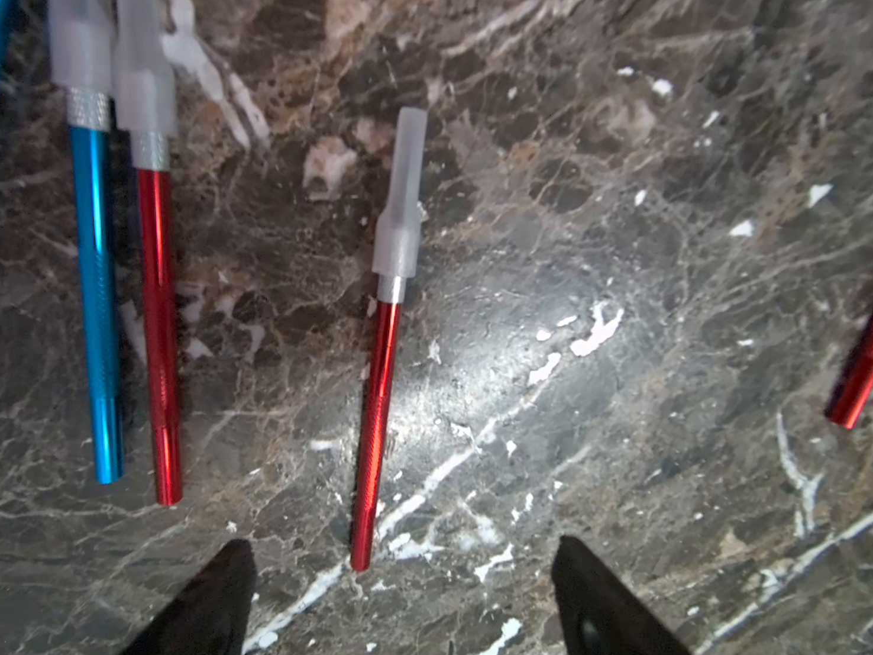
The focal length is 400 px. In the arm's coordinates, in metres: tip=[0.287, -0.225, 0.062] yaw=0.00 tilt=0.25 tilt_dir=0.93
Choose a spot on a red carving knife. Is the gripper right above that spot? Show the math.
Red carving knife: at (377, 420)
Going straight down, the gripper lands at: (383, 461)
Error right in the picture ~ -0.002 m
Error up in the picture ~ 0.015 m
Picture right, in the arm's axes = (cos(yaw), sin(yaw)) = (cos(0.00), sin(0.00)) = (1.000, 0.000)
Picture up, in the arm's axes = (-sin(yaw), cos(yaw)) = (0.000, 1.000)
Move = error right * picture right + error up * picture up = -0.002 * (1.000, 0.000) + 0.015 * (0.000, 1.000) = (-0.002, 0.015) m
New position = tip + move = (0.287, -0.225) + (-0.002, 0.015) = (0.285, -0.210) m
Length of the move = sqrt((-0.002)**2 + 0.015**2) = 0.015 m
Lined up (within 0.02 m)? 0.015 < 0.02, so yes
